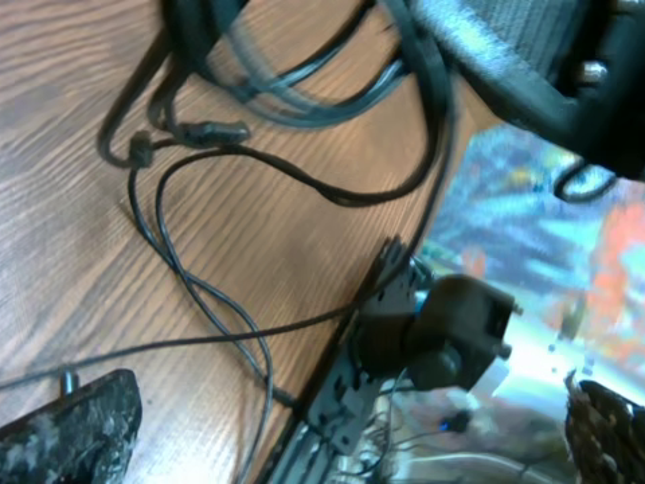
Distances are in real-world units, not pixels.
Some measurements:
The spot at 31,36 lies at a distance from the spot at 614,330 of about 117.1 centimeters.
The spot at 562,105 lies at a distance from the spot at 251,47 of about 38.5 centimeters.
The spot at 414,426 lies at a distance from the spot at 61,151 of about 164.1 centimeters.
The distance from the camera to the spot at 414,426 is 165.6 centimeters.
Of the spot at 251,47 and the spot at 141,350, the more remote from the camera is the spot at 251,47.
